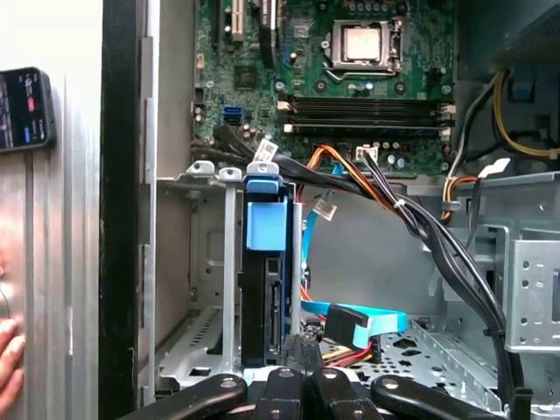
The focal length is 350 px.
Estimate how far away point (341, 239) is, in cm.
34.8
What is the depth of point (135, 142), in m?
0.17
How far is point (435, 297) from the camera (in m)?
0.35
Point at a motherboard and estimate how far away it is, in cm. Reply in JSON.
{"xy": [351, 74], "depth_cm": 32.3}
